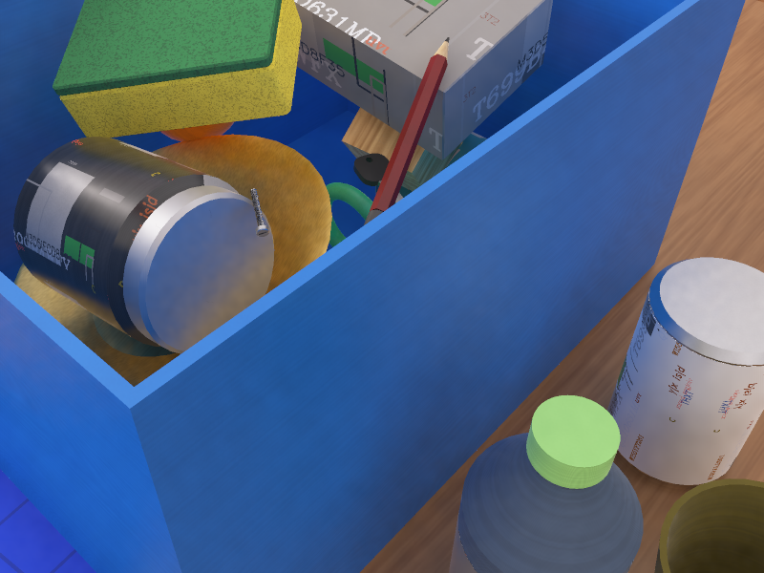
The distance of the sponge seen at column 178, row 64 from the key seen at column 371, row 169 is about 122mm.
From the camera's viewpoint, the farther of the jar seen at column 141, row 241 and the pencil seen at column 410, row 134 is the pencil.
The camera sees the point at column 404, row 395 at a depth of 343mm.
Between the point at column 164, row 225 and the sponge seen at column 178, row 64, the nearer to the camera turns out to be the point at column 164, row 225.
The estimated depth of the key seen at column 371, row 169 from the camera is 457mm.
